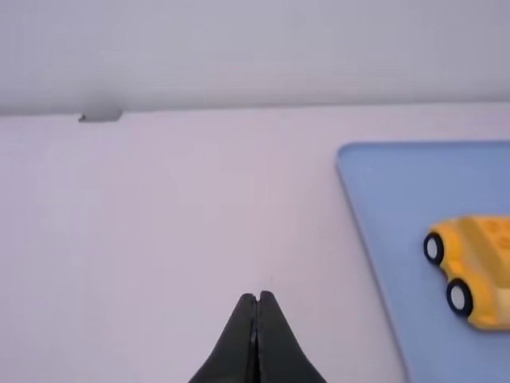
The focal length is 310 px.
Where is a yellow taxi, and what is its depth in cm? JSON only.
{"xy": [478, 266], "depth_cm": 23.6}
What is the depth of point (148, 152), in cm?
43.7
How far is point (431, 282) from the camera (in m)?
0.27
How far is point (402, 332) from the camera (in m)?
0.24
